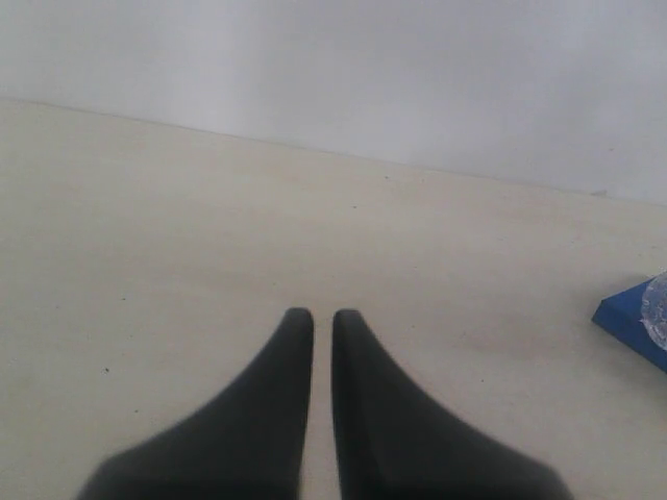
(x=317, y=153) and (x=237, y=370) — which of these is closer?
(x=237, y=370)

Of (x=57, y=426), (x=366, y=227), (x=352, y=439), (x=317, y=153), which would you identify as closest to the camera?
(x=352, y=439)

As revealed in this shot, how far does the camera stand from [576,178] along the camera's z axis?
663 mm

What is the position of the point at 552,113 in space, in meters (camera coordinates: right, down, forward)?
(0.264, -0.136, 0.616)

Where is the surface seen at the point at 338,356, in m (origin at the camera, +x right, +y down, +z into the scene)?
(0.001, 0.025, 0.100)

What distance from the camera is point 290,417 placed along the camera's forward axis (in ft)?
0.231

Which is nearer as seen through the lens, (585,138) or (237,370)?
(237,370)

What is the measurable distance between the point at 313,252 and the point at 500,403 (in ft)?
0.665

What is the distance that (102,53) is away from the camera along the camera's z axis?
1.993ft

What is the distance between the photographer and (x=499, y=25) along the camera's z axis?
1.854 feet

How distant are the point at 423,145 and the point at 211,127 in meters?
0.271

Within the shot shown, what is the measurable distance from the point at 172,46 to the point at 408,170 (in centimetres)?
31.8

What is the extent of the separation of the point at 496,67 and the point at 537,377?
1.192 ft

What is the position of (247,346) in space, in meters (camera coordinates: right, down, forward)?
(-0.059, 0.084, 0.363)

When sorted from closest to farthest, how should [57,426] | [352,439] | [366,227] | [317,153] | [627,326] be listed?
[352,439]
[57,426]
[627,326]
[366,227]
[317,153]

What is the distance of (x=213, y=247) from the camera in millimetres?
455

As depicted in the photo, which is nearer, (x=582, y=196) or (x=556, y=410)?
(x=556, y=410)

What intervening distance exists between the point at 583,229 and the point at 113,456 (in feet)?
1.702

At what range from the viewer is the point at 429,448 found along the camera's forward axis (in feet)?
0.205

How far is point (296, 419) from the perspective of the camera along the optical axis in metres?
0.071

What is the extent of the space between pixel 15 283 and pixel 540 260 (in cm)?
46.2

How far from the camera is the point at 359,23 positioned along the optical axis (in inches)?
22.48

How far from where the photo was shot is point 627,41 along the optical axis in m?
0.567
